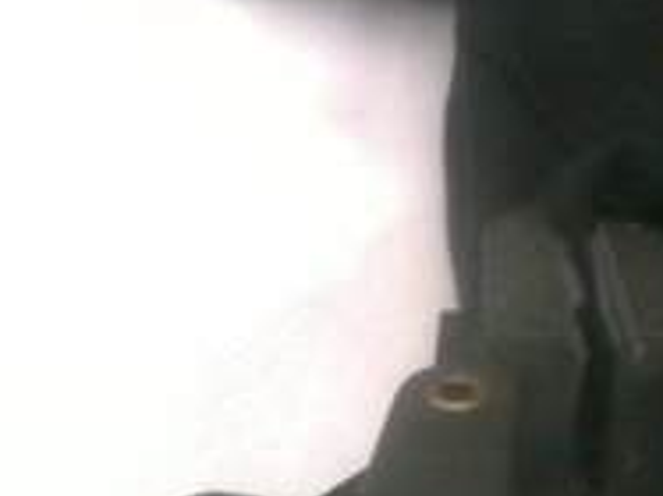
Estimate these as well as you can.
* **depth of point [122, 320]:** 14.9 centimetres.
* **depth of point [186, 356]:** 14.4 centimetres.
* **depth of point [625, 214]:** 10.6 centimetres.
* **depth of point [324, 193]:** 15.7 centimetres.
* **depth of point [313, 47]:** 17.6 centimetres.
